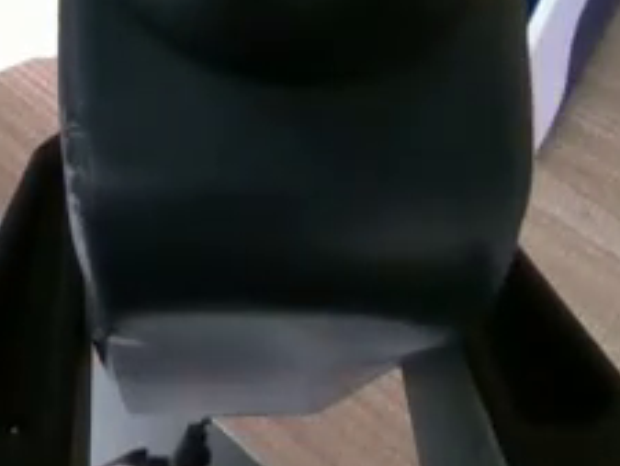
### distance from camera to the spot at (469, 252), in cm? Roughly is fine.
8 cm.

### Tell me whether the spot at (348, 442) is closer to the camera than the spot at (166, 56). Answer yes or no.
No.

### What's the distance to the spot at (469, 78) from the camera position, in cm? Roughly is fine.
8 cm.

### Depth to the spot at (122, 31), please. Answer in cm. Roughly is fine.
7 cm.

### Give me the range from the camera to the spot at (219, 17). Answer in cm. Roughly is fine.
7 cm.

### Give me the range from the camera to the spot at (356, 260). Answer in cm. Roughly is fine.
8 cm.

